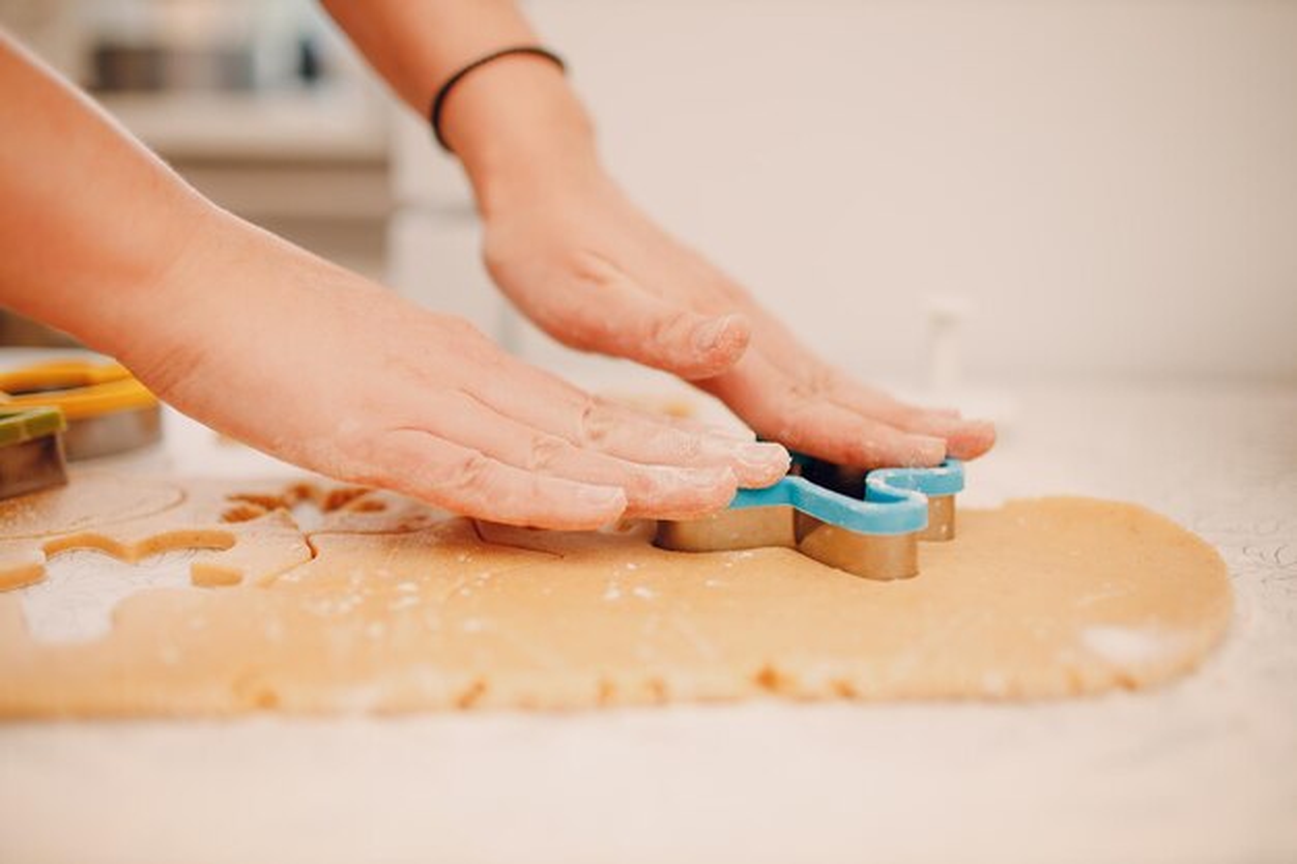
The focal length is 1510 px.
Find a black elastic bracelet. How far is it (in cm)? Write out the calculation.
Position in the image: (475, 65)
Opposite edges: (429, 114), (539, 46)
Size in the image = sqrt((539 - 429)**2 + (114 - 46)**2) = 129 px
Actual size ~ 4.5 cm
Distance from the camera = focal length * actual size / size in the image = 1510 * 4.5 / 129 = 52.7 cm
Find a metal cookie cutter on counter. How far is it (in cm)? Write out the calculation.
Position in the image: (836, 516)
Opposite edges: (657, 531), (954, 508)
Size in the image = sqrt((954 - 657)**2 + (531 - 508)**2) = 298 px
Actual size ~ 7.6 cm
Distance from the camera = focal length * actual size / size in the image = 1510 * 7.6 / 298 = 38.5 cm
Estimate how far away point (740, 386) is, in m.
0.452
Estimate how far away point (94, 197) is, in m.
0.361
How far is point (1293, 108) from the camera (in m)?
0.692
